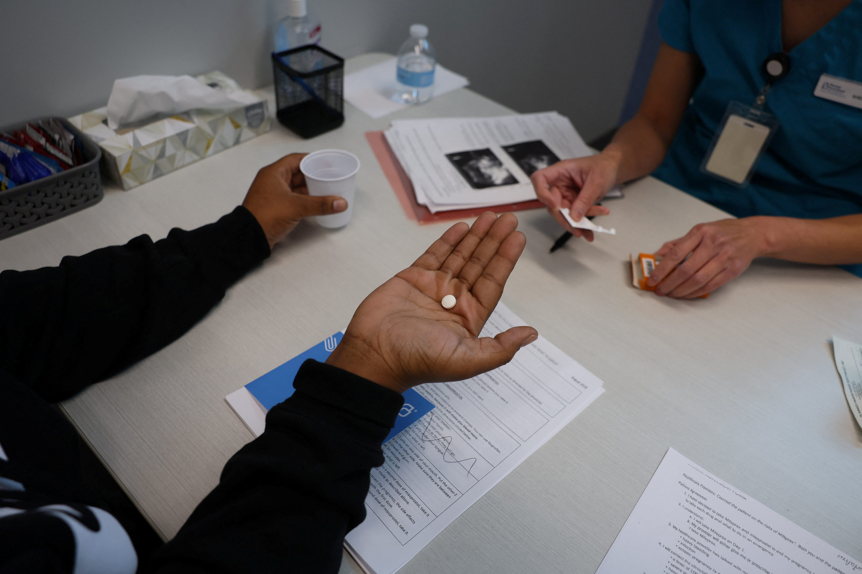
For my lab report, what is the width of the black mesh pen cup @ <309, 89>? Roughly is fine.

10 centimeters

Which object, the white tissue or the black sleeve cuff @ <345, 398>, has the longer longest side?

the white tissue

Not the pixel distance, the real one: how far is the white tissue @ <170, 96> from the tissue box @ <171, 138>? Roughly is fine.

5 centimeters

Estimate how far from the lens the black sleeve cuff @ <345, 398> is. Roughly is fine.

47 centimeters

